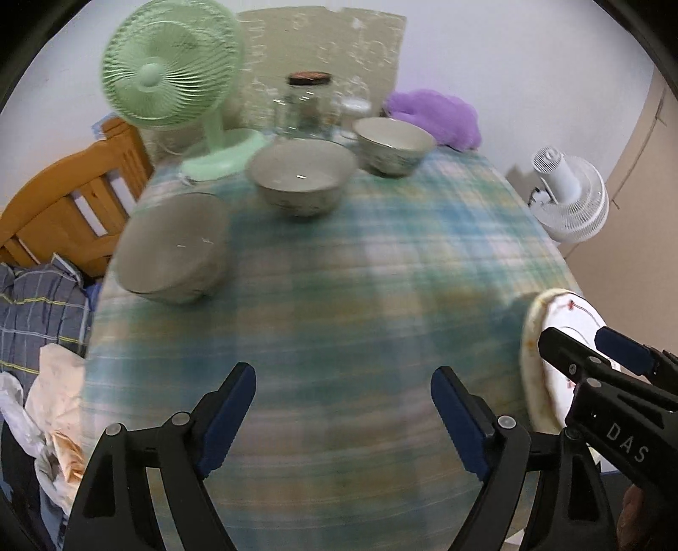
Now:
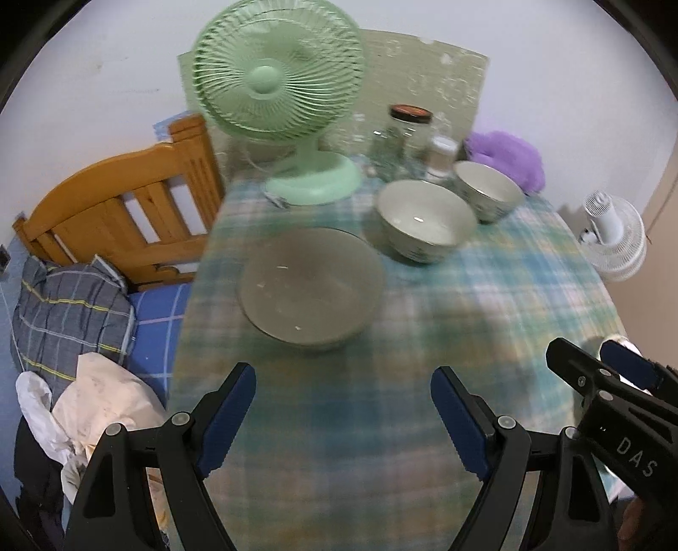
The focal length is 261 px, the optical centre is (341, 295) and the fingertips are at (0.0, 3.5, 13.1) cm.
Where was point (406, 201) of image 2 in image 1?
[287, 160]
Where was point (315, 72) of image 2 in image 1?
[193, 61]
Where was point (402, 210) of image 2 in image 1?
[283, 170]
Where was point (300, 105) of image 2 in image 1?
[182, 92]
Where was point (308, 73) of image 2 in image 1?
[186, 63]
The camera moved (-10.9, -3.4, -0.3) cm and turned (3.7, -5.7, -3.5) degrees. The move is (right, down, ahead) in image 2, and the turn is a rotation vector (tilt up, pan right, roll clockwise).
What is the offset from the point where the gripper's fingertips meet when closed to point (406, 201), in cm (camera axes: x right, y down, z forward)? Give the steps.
Match in image 1: (287, 160)
Lens distortion: too large to triangulate
Estimated depth ≈ 31.6 cm
Right of the camera ≈ 8.4 cm
Down from the camera ≈ -12.2 cm
From the fingertips = (right, down, depth) − fingertips = (8.4, -12.2, 31.6) − (0.0, 3.5, 13.1) = (8.4, -15.7, 18.5) cm
Between the fingers? no
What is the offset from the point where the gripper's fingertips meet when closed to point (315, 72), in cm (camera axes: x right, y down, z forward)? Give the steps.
Match in image 1: (193, 61)
Lens distortion: too large to triangulate
Estimated depth ≈ 19.1 cm
Right of the camera ≈ -2.7 cm
Down from the camera ≈ -22.6 cm
From the fingertips = (right, down, depth) − fingertips = (-2.7, -22.6, 19.1) − (0.0, 3.5, 13.1) = (-2.7, -26.1, 6.0) cm
Between the fingers? no
